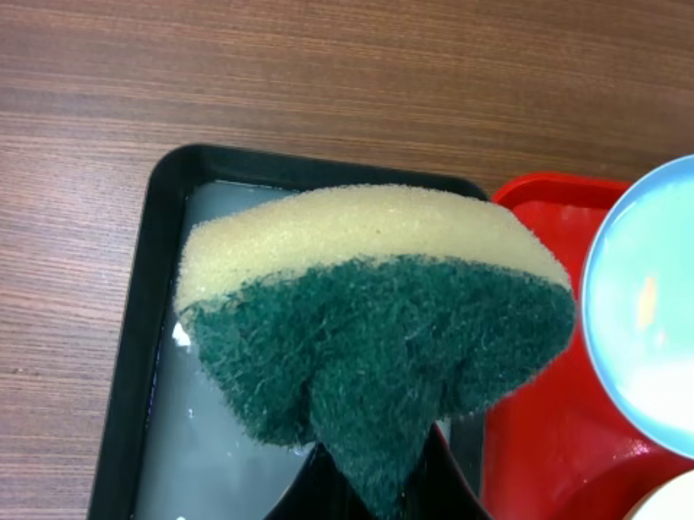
Operator: The point at (165, 165): more than 13 centimetres from the lens or not?
Robot: Yes.
Operator: Please tell me the depth of the point at (151, 184) as seen from the camera. In cm, please.
Robot: 25.0 centimetres.
Operator: Checking: how far is the point at (15, 194) from the point at (535, 184) (cm)?
Robot: 31.3 centimetres.
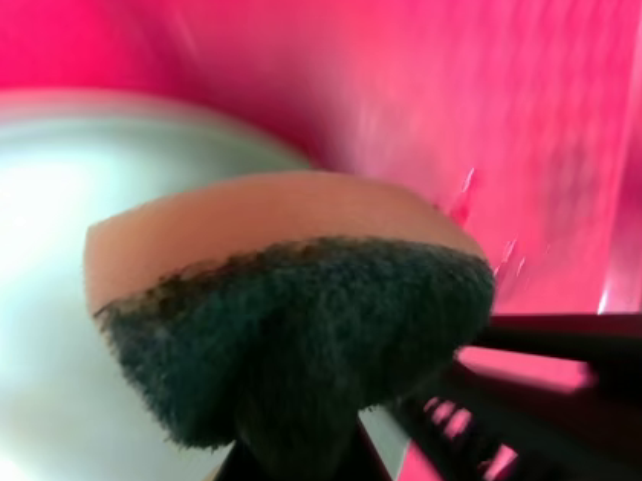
Operator: The point at (175, 281): more than 3 centimetres from the lens or not?
Robot: Yes.
Operator: Please tell me the depth of the point at (257, 133) as seen from the camera. In cm, please.
Robot: 13.0 centimetres.
Operator: Checking: how far is the point at (257, 133) from the point at (335, 55) (cm)?
Robot: 3.2 centimetres.
